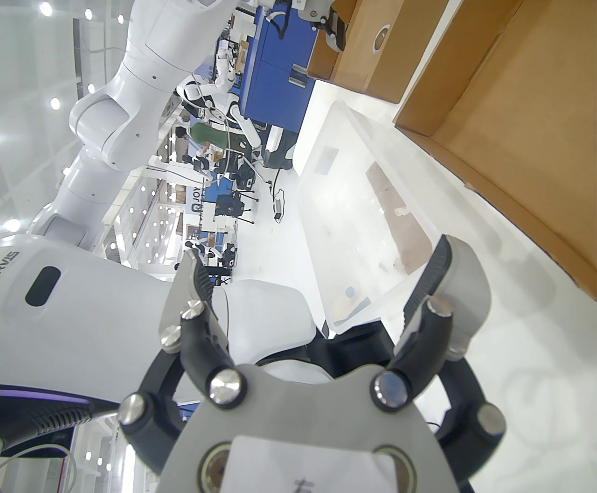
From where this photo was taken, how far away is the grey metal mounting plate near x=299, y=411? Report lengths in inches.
2.1 inches.
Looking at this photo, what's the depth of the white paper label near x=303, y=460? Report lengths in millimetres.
45 millimetres.
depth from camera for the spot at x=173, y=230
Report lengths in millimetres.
5255 millimetres.
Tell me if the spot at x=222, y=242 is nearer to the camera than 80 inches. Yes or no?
No.
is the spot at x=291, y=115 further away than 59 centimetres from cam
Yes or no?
Yes.
